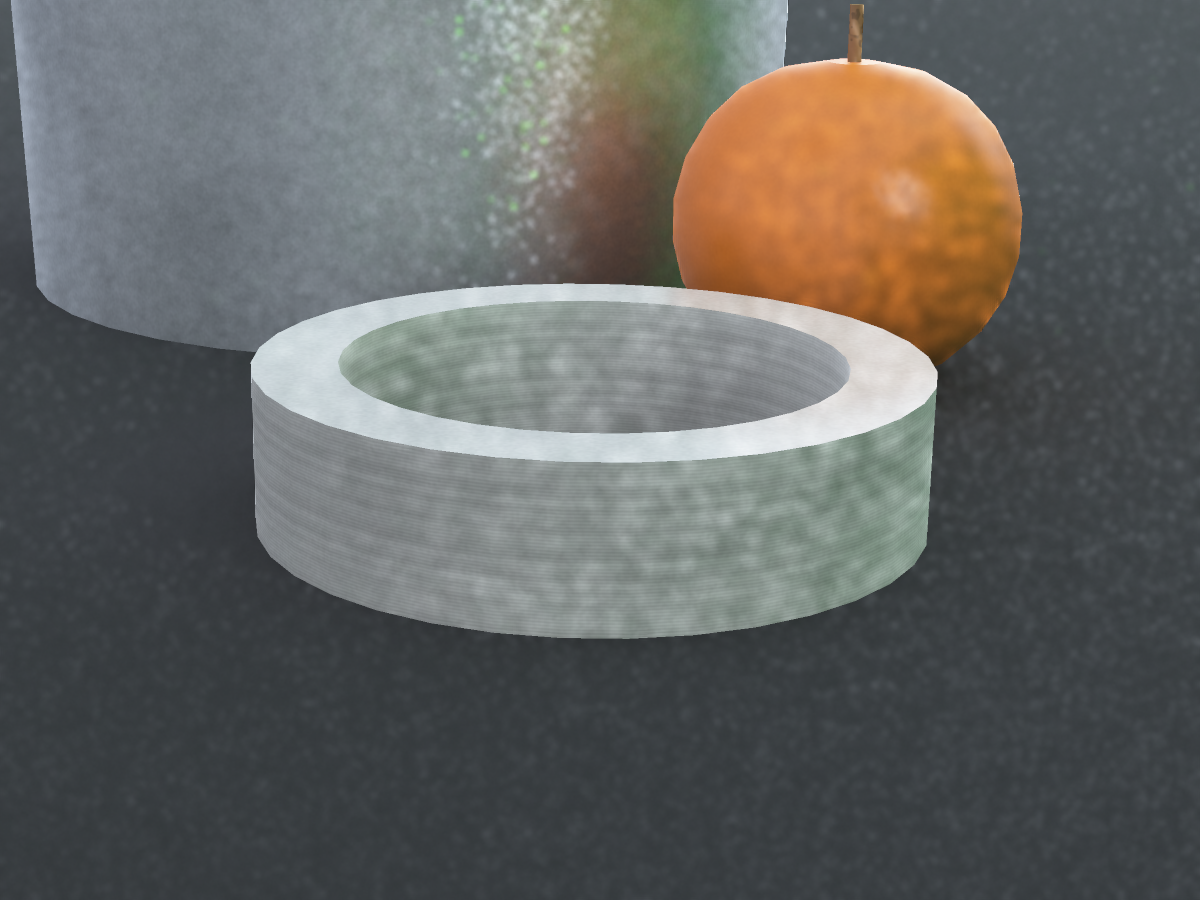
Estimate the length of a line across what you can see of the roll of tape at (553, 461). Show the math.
Physical span ~ 9.6 cm
Opposite edges: (254, 461), (931, 461)
Span in pixels = 931 - 254 = 677 px
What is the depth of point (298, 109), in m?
0.40
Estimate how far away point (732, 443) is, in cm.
28.0
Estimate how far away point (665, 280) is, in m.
0.43
